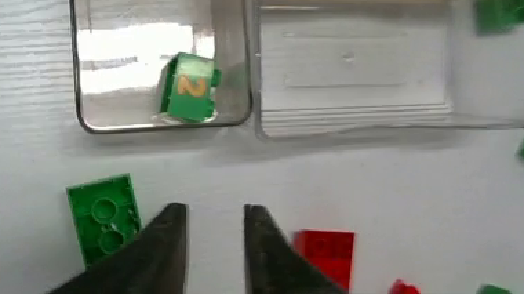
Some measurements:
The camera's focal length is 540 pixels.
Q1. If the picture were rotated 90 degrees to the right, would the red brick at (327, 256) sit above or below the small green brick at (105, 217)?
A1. below

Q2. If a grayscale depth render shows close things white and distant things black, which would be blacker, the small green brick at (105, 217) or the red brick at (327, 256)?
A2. the small green brick

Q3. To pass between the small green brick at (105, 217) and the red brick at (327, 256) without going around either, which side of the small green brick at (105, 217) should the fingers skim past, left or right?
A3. right

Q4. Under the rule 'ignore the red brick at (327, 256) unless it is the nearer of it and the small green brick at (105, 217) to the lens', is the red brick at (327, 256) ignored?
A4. no

